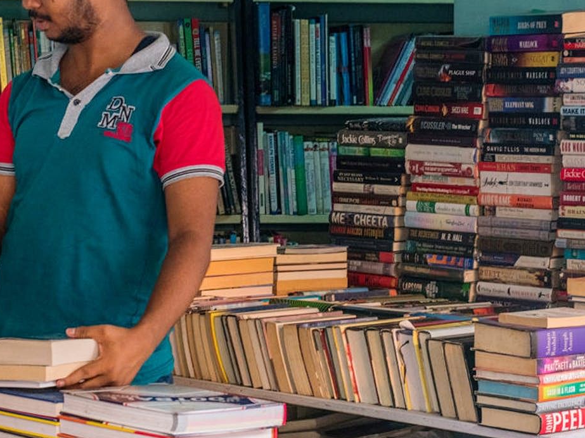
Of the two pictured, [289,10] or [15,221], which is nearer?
[15,221]

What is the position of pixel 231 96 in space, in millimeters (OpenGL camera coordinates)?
(-249, 503, -8797)

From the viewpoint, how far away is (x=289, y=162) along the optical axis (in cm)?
885

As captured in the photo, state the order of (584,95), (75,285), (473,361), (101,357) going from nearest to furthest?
1. (101,357)
2. (75,285)
3. (473,361)
4. (584,95)

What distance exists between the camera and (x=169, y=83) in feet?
11.6

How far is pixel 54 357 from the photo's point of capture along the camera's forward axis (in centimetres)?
288

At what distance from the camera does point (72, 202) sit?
11.7ft

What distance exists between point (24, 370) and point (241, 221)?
5.78 meters

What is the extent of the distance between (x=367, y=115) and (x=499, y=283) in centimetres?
308

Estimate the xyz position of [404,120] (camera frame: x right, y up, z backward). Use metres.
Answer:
(0.35, 0.31, -6.71)

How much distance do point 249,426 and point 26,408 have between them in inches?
14.0

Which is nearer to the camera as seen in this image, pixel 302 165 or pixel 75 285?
pixel 75 285

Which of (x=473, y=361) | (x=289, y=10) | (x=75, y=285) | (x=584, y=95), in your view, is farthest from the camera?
(x=289, y=10)

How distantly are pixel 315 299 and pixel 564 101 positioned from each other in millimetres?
892

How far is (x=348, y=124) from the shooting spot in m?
7.02

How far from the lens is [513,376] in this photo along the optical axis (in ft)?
14.9

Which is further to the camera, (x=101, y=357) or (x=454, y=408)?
(x=454, y=408)

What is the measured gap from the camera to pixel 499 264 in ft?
20.0

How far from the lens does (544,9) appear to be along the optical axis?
257 inches

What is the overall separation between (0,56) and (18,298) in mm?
4772

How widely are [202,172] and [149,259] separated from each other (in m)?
0.23

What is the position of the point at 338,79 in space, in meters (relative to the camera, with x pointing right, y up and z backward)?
(0.19, 0.58, -8.96)

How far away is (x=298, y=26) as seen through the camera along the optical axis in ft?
28.7
